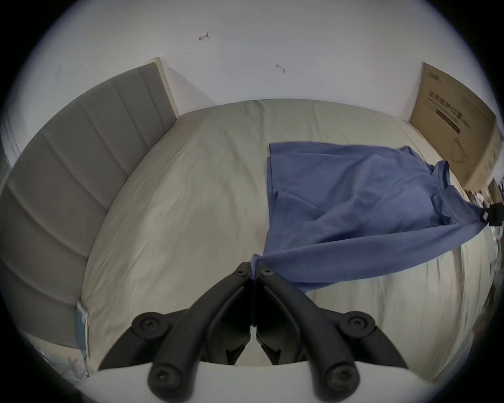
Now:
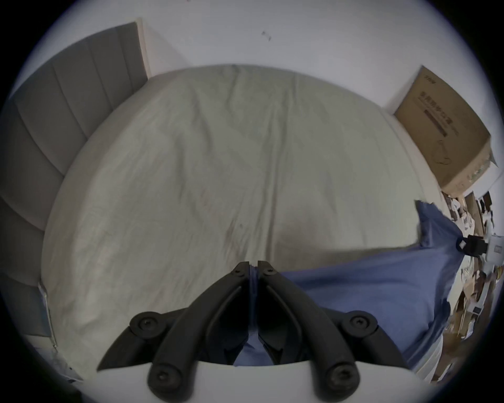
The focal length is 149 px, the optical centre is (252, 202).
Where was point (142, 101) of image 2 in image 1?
[178, 143]
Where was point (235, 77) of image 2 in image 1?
[261, 116]
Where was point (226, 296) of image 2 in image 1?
on the gripper
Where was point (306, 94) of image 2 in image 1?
[328, 124]
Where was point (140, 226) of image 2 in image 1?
[202, 264]
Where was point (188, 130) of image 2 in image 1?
[232, 176]
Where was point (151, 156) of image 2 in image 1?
[203, 202]
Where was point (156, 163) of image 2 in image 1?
[209, 208]
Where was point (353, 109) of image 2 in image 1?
[372, 130]
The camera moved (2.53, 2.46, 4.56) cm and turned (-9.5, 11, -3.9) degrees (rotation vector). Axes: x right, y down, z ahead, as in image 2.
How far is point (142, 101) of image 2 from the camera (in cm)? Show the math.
Same point in image 1: (178, 143)
Lens distortion: too large to triangulate
Estimated depth ≈ 31.9 cm
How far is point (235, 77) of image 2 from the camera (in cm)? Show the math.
Same point in image 1: (261, 116)
Lens distortion: too large to triangulate
Estimated depth ≈ 38.9 cm
